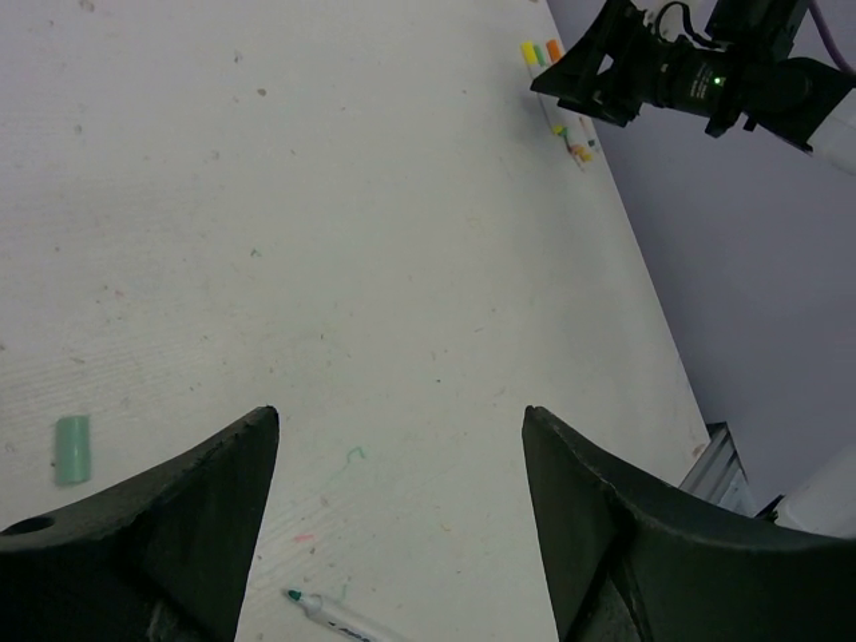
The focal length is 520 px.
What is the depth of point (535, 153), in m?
0.616
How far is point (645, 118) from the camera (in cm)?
74.3
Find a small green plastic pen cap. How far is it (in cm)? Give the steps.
Pixel: (72, 428)
Opposite edges: (72, 416), (72, 483)
Size in pixels = 483 - 416 = 67 px
Real size ≈ 3.1 cm
Distance from the camera = focal length · real size / size in pixels = 520 · 3.1 / 67 = 24.1 cm
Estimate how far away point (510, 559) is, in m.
0.419
